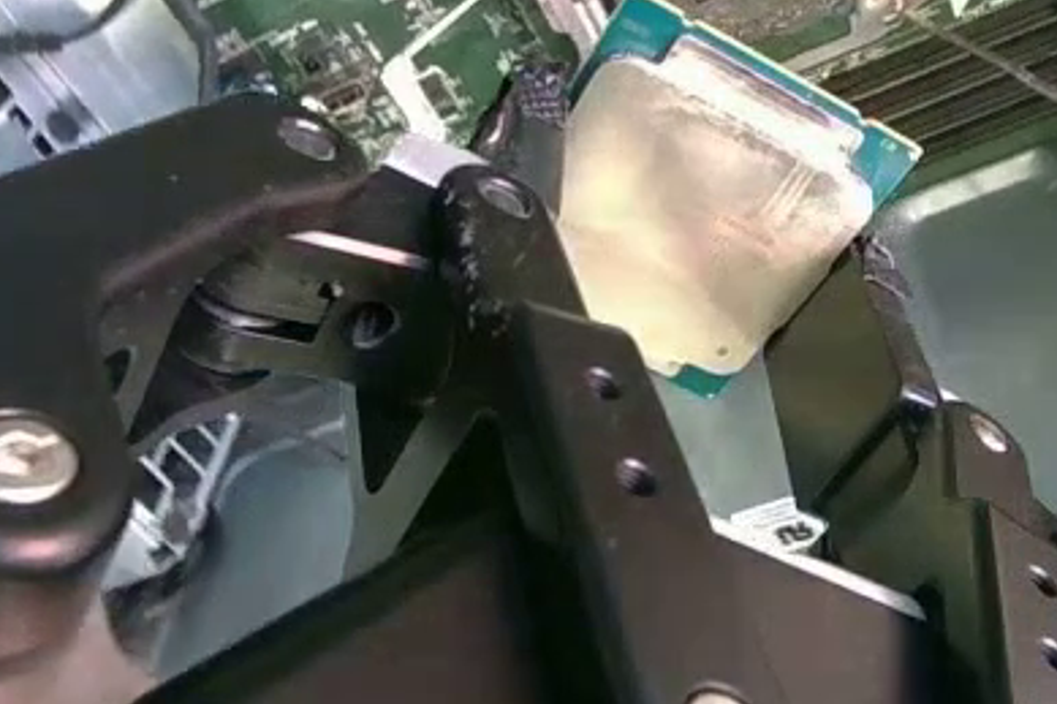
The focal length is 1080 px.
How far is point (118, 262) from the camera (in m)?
0.078
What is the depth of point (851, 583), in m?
0.091
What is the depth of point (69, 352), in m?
0.068
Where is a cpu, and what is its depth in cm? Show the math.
Location: (710, 213)
Endpoints: (567, 131), (821, 278)
Size in pixels = √((821 - 567)² + (278 - 131)²) = 293 px
Physical size ≈ 4.1 cm
Depth = focal length × physical size / size in pixels = 1080 × 4.1 / 293 = 15.1 cm
